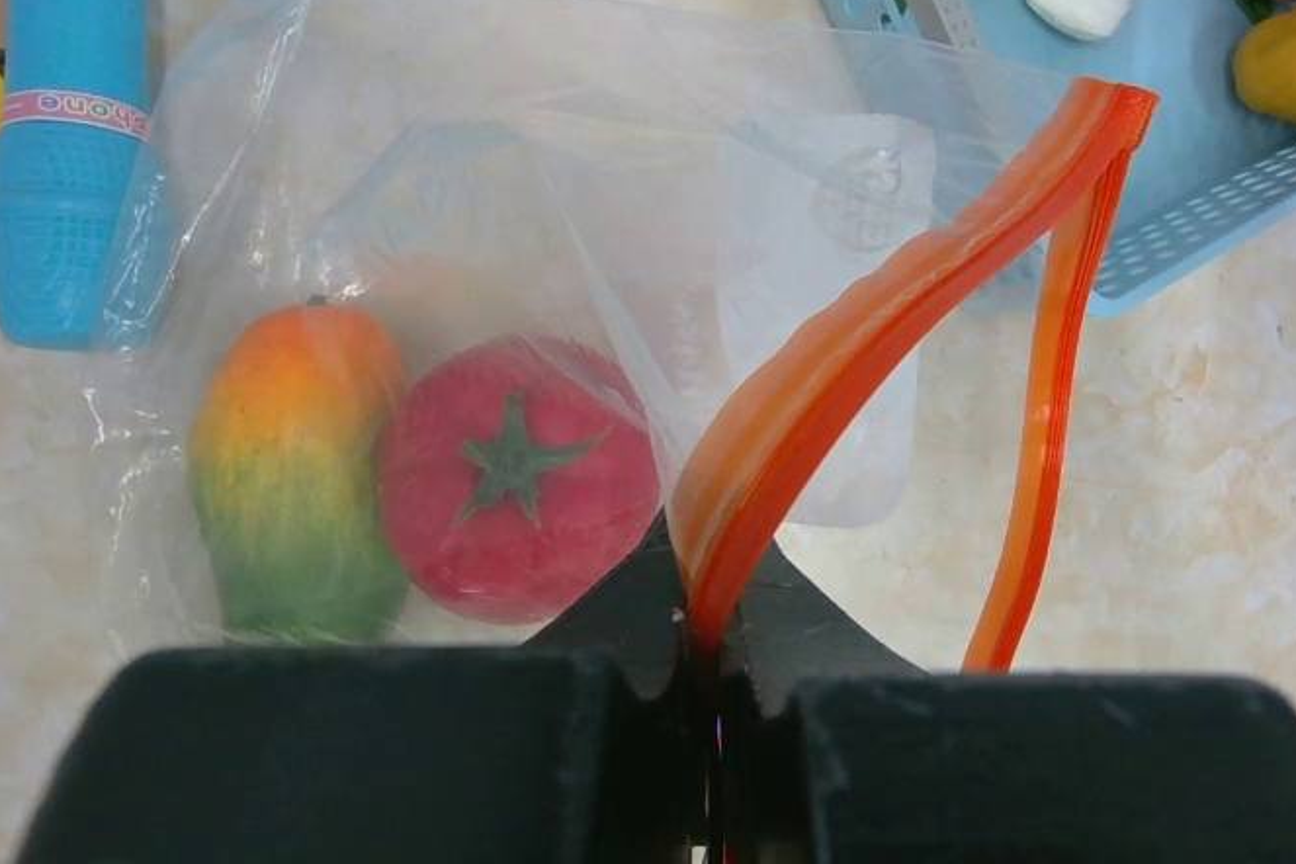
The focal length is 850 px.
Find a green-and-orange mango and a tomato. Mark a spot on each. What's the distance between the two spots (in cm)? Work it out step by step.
Green-and-orange mango: at (309, 380), depth ≈ 26.2 cm
Tomato: at (522, 497), depth ≈ 24.8 cm
Offset in the image plane ≈ 7.8 cm
Depth offset = 26.2 - 24.8 = 1.4 cm
Total distance = sqrt(offset in the image plane^2 + depth offset^2) = sqrt(7.8^2 + 1.4^2) = 7.9 cm
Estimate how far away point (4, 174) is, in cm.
23.0
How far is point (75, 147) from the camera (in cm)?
23.5
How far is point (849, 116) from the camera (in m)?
0.34
